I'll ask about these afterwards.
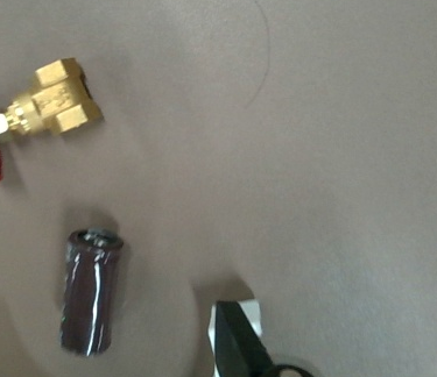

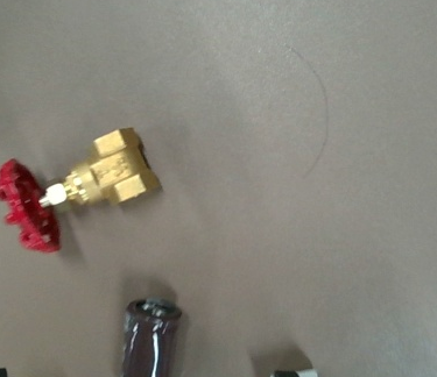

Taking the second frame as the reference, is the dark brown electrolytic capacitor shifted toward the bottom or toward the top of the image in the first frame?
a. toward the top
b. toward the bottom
a

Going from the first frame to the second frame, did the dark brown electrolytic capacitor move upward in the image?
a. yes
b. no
b

